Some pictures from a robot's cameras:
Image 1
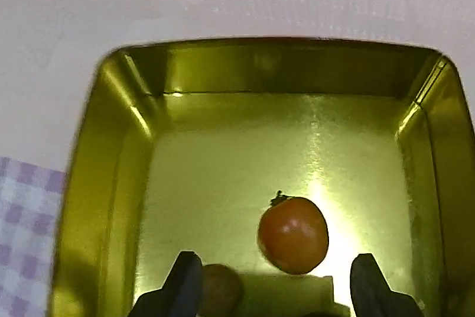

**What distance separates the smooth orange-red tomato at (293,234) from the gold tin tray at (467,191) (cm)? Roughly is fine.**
Measured point to point, the smooth orange-red tomato at (293,234) and the gold tin tray at (467,191) are 8 centimetres apart.

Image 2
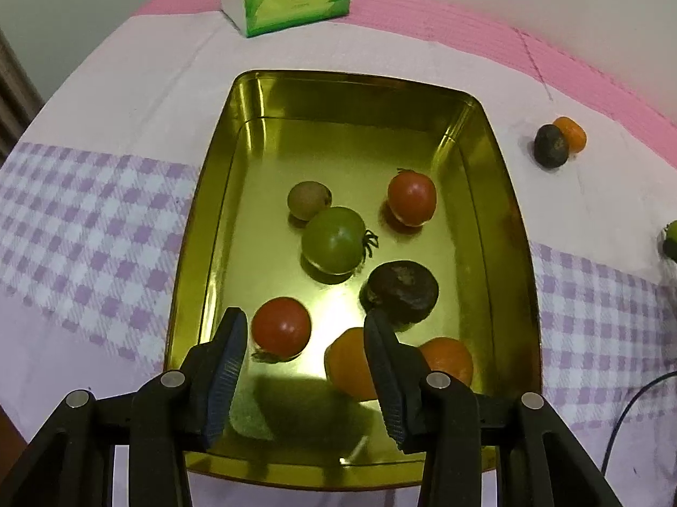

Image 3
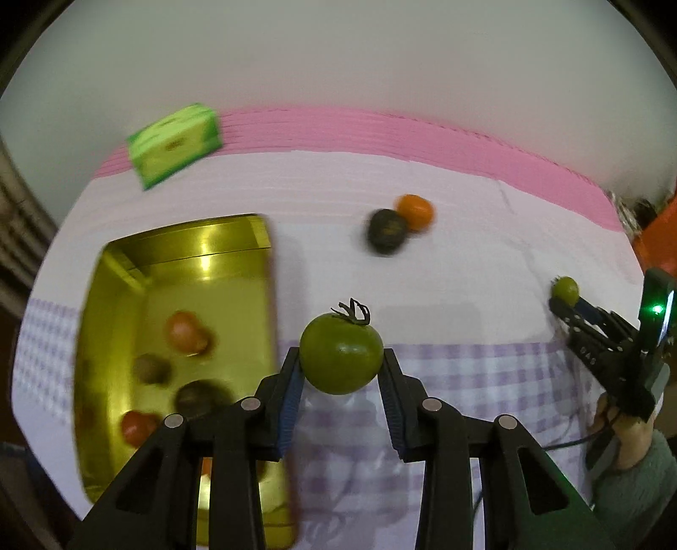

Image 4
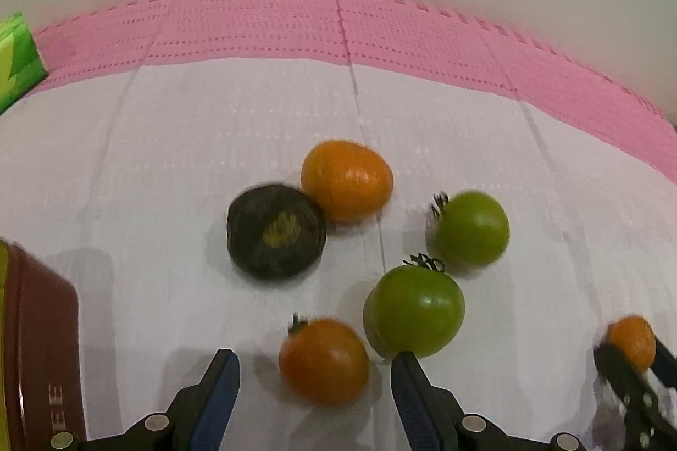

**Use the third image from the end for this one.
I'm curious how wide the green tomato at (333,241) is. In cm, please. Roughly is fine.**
In reality, the green tomato at (333,241) is 3 centimetres wide.

